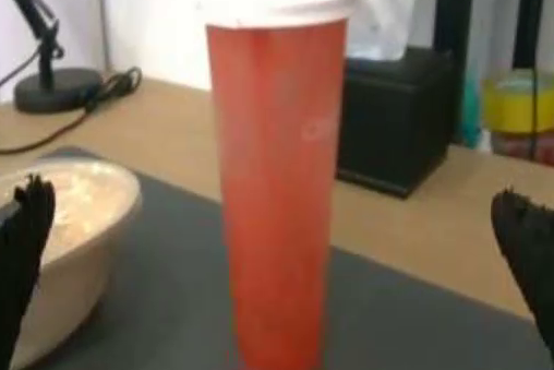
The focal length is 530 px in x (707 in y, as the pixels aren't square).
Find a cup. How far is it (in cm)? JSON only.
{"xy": [278, 18], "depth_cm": 25.7}
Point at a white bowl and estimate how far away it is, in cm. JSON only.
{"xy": [96, 192], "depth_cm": 42.5}
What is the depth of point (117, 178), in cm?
42.8
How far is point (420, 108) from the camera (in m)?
0.528
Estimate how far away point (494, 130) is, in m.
0.819
